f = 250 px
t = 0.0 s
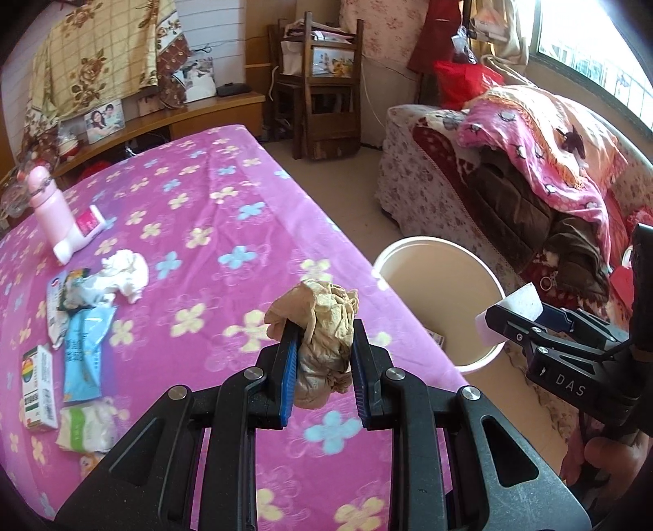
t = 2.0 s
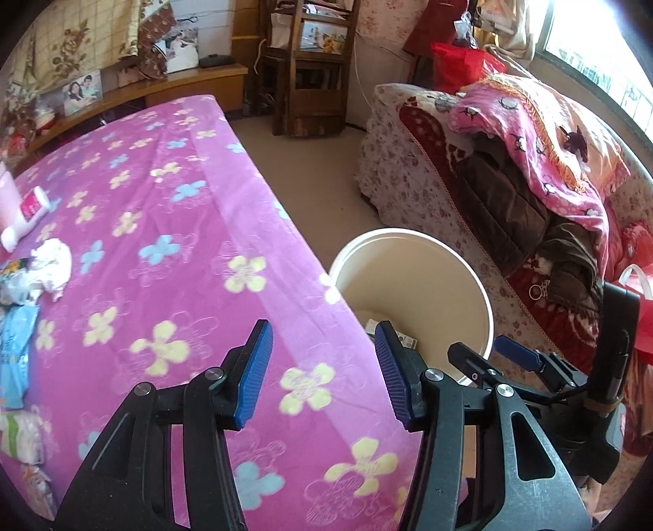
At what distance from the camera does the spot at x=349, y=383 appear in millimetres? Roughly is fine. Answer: 166 millimetres
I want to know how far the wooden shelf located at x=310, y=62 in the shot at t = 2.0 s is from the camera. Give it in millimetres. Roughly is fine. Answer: 987 millimetres
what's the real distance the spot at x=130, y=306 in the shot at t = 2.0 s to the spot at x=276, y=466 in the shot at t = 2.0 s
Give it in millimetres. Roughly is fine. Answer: 171 millimetres
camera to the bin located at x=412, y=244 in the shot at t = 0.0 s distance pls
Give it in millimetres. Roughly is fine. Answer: 450 millimetres
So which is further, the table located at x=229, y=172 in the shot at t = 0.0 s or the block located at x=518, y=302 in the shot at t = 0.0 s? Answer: the table
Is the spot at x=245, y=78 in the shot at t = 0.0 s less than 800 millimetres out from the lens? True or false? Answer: false
